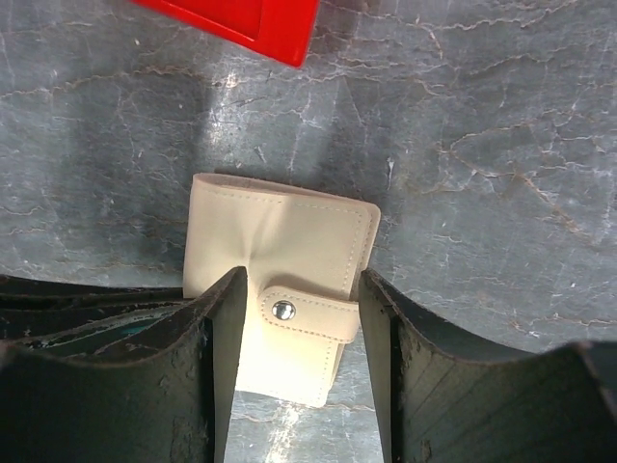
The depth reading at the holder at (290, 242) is 16 centimeters.
